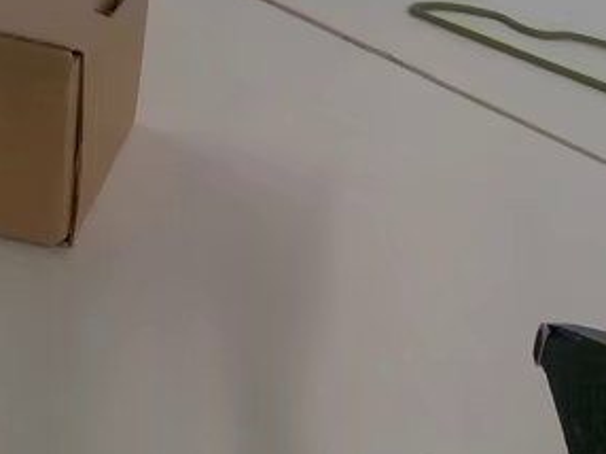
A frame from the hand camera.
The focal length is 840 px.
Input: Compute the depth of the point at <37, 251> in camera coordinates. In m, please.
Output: approximately 0.226 m
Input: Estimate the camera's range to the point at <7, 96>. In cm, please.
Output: approximately 20.0 cm
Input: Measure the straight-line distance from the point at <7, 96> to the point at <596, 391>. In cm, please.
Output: approximately 15.7 cm
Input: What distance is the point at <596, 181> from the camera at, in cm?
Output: approximately 34.8 cm
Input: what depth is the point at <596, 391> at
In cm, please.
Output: approximately 9.3 cm
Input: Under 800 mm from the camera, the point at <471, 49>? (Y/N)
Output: Y
